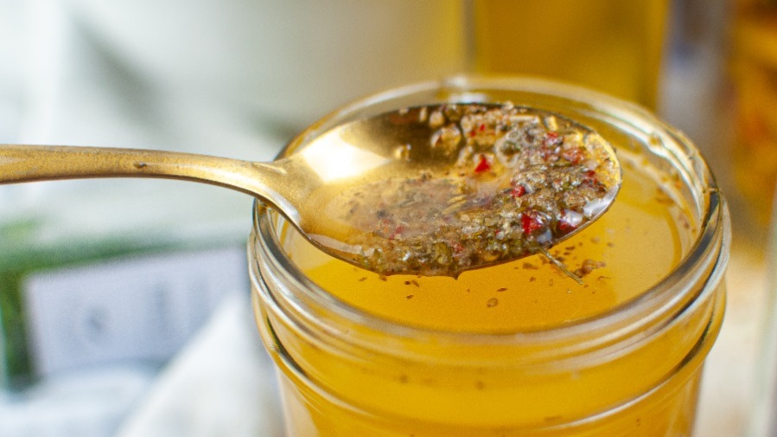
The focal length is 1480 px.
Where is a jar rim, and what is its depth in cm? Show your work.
Position in the image: (583, 330)
Opposite edges: (254, 224), (728, 228)
Apparent size = √((728 - 254)² + (228 - 224)²) = 474 px
Physical size ≈ 6.8 cm
Depth = focal length · physical size / apparent size = 1480 · 6.8 / 474 = 21.2 cm
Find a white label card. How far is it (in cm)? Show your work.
Position in the image: (126, 307)
Opposite edges: (29, 333), (246, 273)
Apparent size = √((246 - 29)² + (333 - 273)²) = 225 px
Physical size ≈ 5.0 cm
Depth = focal length · physical size / apparent size = 1480 · 5.0 / 225 = 32.9 cm
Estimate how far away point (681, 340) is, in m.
0.213
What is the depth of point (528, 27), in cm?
33.3
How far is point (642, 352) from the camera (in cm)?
20.8
